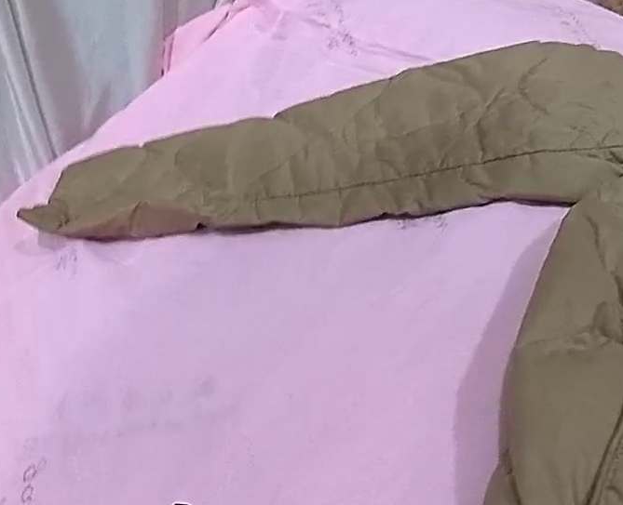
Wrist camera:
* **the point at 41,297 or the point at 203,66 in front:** The point at 41,297.
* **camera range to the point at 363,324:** 0.244m.
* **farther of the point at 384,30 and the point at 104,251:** The point at 384,30.
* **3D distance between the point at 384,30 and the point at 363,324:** 0.342m.
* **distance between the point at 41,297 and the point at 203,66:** 0.301m.
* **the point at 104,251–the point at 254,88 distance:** 0.217m.
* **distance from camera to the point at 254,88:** 0.483m.
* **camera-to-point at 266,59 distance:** 0.502m.
